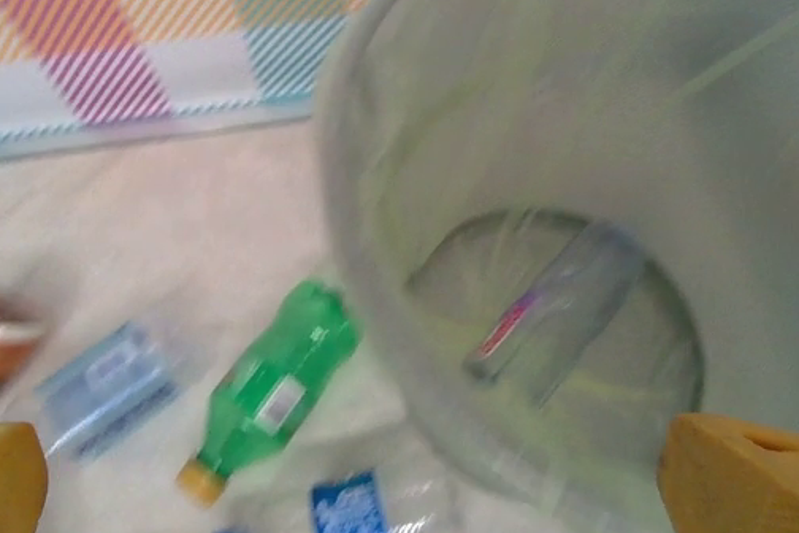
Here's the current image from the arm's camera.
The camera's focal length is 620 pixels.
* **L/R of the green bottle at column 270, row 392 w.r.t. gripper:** left
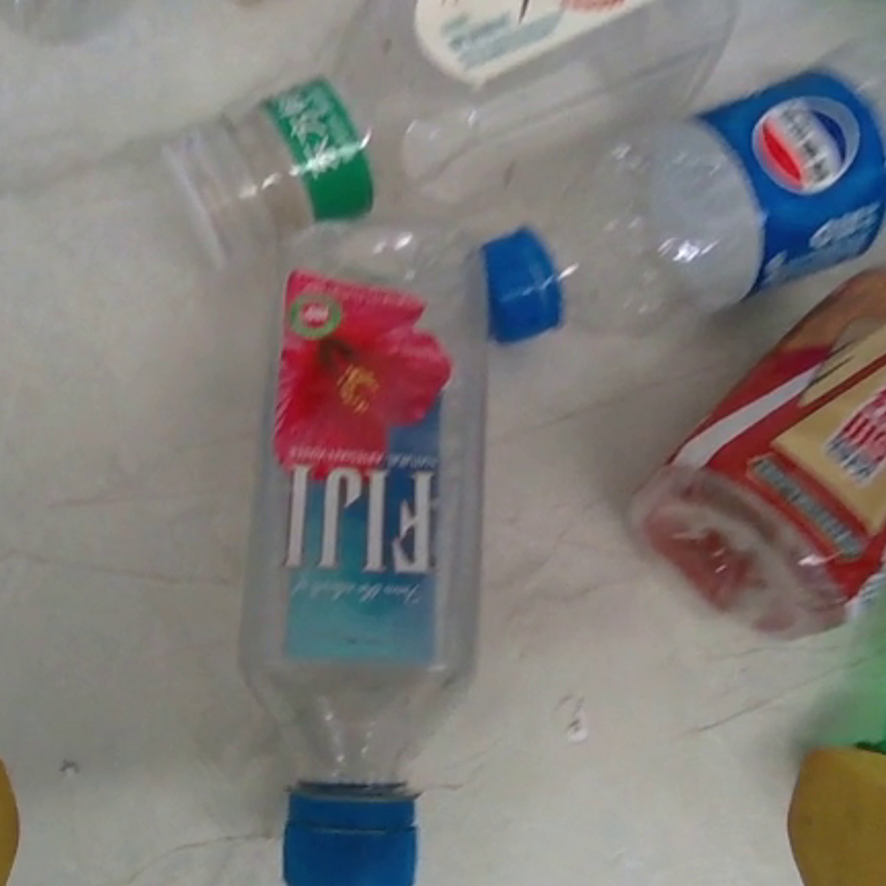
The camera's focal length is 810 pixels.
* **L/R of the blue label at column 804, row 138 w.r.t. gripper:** right
